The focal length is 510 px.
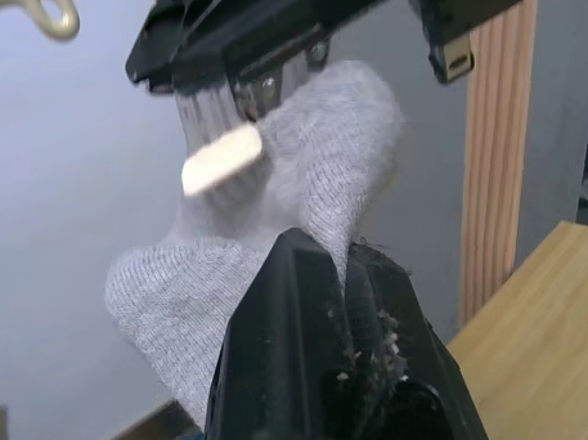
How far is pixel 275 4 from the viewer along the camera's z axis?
0.110 m

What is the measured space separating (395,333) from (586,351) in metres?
0.392

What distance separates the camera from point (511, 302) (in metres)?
0.462

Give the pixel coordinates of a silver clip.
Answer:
(223,161)

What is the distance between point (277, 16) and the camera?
110mm

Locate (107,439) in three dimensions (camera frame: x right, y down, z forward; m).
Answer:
(-0.314, 0.369, 0.839)

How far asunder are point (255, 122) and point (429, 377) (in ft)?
0.273

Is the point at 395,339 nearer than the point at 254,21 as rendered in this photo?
Yes

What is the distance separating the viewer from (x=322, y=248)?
0.083m

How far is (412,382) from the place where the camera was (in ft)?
0.198

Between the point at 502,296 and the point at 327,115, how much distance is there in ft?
1.382

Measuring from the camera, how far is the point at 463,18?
0.113m

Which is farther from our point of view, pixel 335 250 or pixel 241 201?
pixel 241 201

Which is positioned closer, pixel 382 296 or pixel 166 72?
pixel 382 296

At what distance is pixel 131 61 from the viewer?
0.126 metres

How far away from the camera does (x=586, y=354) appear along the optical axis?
38.6cm

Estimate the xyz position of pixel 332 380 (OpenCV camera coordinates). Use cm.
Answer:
(0.5, 1.9, 6.1)

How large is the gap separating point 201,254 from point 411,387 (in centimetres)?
6.6
